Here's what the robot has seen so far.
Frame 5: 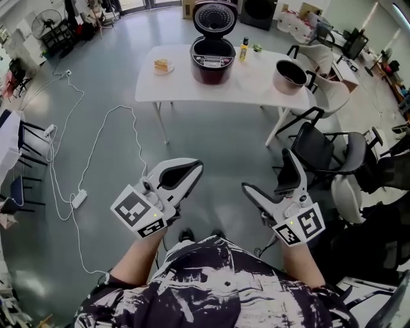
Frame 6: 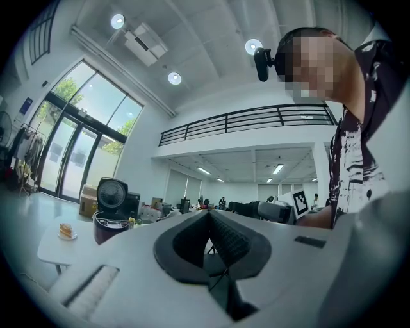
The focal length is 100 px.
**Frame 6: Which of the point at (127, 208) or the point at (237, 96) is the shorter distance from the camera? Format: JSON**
{"estimate": "point at (127, 208)"}

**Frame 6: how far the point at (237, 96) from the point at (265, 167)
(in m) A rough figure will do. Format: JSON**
{"estimate_m": 3.0}

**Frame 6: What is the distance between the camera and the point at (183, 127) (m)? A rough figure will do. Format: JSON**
{"estimate_m": 3.8}

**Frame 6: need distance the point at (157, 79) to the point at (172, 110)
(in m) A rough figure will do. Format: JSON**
{"estimate_m": 1.8}

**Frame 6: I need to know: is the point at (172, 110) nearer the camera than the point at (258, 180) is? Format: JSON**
{"estimate": true}

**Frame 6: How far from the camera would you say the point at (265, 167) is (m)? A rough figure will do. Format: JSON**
{"estimate_m": 3.6}

